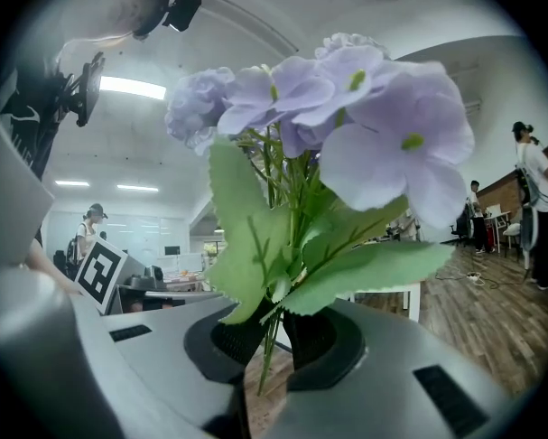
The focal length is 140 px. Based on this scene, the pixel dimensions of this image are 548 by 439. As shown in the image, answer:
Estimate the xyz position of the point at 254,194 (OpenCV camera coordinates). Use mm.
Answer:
(-11, -13, 72)

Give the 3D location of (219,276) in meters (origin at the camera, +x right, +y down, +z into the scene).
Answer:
(-0.028, 0.029, 0.064)

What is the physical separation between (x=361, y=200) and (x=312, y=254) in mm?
43

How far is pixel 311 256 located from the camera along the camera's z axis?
0.08 m

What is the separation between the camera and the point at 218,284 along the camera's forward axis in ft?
0.21

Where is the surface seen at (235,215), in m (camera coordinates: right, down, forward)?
(-0.019, -0.002, 0.067)

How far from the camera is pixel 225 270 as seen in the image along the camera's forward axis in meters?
0.07

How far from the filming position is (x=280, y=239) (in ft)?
0.26

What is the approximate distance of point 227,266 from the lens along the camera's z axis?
0.07 metres

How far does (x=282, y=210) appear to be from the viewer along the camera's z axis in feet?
0.26

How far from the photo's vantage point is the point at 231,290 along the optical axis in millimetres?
67

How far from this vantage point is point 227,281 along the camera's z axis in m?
0.07

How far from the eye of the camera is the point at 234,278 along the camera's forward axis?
0.07 m
